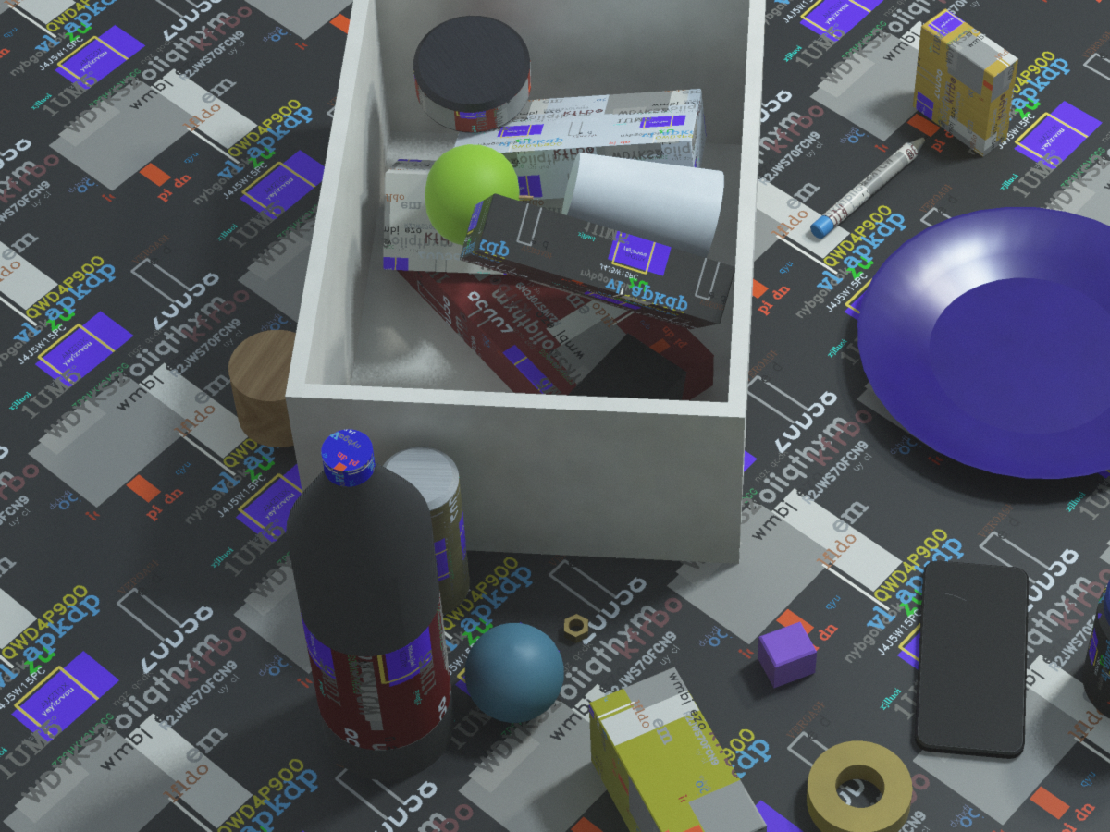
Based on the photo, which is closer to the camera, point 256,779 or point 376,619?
point 376,619

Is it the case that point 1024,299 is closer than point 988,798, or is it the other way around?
point 988,798

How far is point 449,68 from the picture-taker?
2.02 meters

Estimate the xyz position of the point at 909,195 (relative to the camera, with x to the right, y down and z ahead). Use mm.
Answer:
(271, -169, 2141)

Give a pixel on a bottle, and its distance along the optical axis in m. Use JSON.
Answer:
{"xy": [372, 613], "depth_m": 1.687}

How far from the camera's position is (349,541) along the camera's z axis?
165.0 centimetres

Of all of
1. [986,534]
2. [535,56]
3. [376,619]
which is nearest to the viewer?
[376,619]

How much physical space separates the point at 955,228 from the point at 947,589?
0.32 metres

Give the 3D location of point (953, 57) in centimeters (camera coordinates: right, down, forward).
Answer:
(30.1, -27.1, 211.5)

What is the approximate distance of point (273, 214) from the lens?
7.050ft

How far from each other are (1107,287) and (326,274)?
0.59 metres

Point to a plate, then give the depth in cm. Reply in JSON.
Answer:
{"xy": [997, 340], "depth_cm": 204.9}

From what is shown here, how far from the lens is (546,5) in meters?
2.07

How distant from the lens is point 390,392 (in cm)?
182.8

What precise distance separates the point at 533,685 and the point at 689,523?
169 mm

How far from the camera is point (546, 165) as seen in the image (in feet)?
6.58

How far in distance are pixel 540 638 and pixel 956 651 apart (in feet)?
0.93

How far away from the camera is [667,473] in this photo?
1864mm

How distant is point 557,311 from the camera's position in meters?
2.03
